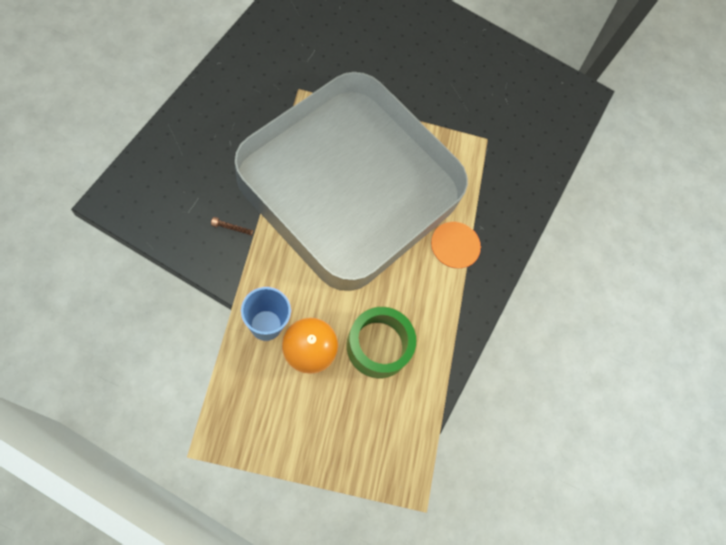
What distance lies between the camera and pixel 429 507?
154.7 cm

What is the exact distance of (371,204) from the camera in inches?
42.82

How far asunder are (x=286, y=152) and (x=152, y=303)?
723 mm

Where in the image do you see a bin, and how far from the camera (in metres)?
(349, 179), 1.099 metres

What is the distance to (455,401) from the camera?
0.994m

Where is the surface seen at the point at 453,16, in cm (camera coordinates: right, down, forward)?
(17.9, -50.7, 126.3)

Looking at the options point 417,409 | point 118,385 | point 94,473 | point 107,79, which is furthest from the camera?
point 107,79

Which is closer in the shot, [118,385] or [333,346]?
[333,346]

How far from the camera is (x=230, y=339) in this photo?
3.207 ft

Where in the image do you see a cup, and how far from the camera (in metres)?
(266,312), 0.995 metres

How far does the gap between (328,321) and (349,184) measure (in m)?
0.245

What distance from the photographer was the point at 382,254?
3.472 ft

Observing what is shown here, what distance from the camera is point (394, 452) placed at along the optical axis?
95.3 cm

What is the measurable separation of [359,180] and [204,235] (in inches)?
10.98

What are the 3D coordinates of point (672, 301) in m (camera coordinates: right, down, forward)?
(0.894, 0.083, 1.837)

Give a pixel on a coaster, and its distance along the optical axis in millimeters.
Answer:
(456, 244), 1083 millimeters

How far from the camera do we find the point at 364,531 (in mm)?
1507

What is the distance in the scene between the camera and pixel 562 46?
2111mm

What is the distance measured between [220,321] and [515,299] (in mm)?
803

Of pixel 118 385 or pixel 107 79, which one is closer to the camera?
pixel 118 385
